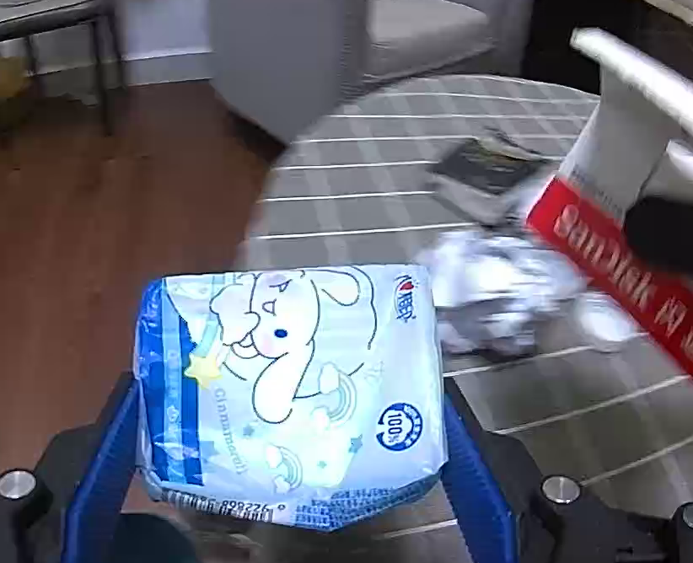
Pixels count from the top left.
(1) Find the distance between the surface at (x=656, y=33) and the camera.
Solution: 139 centimeters
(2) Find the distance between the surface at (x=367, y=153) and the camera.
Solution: 33 centimeters
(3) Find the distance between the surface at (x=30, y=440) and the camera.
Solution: 68 centimeters
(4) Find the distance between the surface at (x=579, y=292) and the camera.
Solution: 26 centimeters
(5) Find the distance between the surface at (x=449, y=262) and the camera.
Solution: 22 centimeters
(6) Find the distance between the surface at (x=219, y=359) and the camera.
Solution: 11 centimeters
